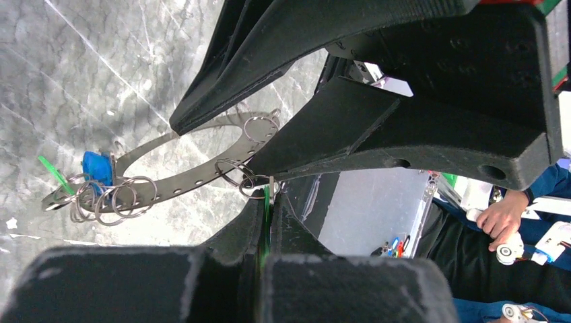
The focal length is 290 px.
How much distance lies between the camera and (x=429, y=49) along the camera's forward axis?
0.089 meters

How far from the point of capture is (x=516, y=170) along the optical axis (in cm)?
8.5

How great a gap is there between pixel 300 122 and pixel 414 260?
0.120 metres

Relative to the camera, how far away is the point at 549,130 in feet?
0.265

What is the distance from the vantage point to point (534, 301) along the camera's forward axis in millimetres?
893

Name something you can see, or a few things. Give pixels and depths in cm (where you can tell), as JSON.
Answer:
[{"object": "keyring", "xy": [229, 161]}, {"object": "blue key", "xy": [95, 167]}, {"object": "green key", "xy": [264, 218], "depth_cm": 10.4}]

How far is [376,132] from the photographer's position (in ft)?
0.382

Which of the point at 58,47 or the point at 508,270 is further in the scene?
the point at 508,270

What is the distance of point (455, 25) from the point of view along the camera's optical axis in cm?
7.5

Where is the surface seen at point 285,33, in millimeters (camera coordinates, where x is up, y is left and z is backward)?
(36, 0, -82)

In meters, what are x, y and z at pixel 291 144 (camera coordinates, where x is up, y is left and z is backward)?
(0.009, -0.003, -0.143)

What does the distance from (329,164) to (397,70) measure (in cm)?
4.7

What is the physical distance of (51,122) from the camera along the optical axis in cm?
22.5

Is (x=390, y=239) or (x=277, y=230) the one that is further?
(x=390, y=239)

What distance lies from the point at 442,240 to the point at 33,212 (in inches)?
43.39

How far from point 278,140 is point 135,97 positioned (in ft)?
0.590

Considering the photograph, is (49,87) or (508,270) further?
(508,270)

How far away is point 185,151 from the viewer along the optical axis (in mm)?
304
